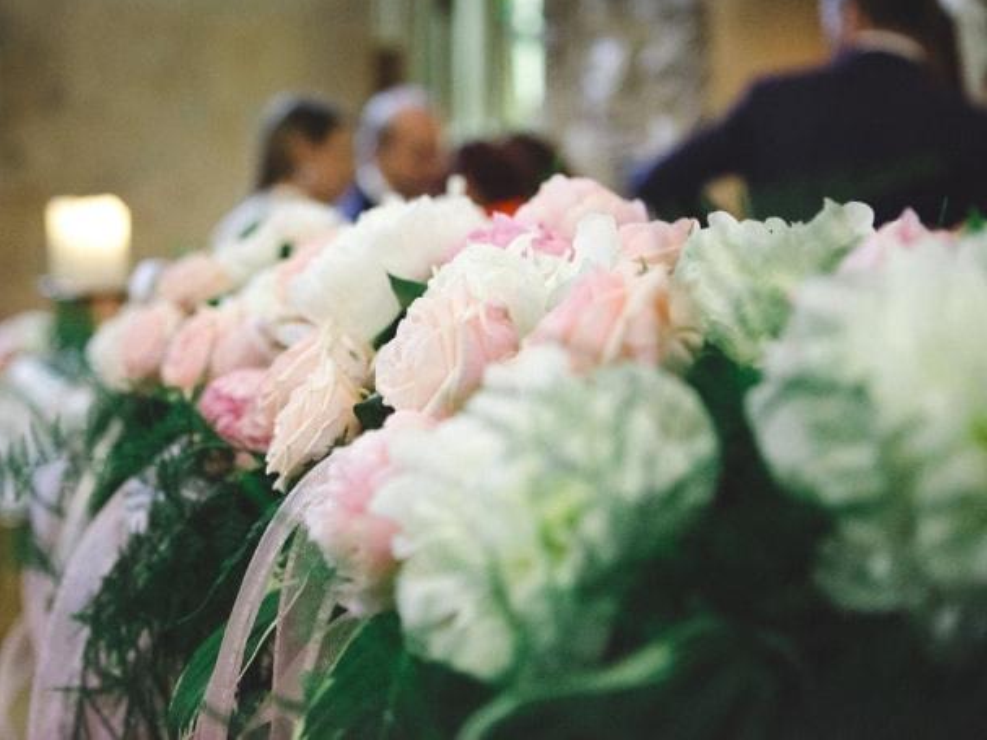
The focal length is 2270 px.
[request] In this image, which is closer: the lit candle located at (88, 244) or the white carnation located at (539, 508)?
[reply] the white carnation
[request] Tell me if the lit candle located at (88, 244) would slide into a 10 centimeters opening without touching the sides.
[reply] yes
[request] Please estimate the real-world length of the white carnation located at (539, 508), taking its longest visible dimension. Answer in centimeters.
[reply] around 11.0 centimeters
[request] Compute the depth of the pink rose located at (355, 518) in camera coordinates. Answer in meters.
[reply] around 0.715 meters
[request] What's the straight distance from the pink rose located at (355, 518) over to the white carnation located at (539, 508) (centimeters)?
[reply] around 6.6 centimeters
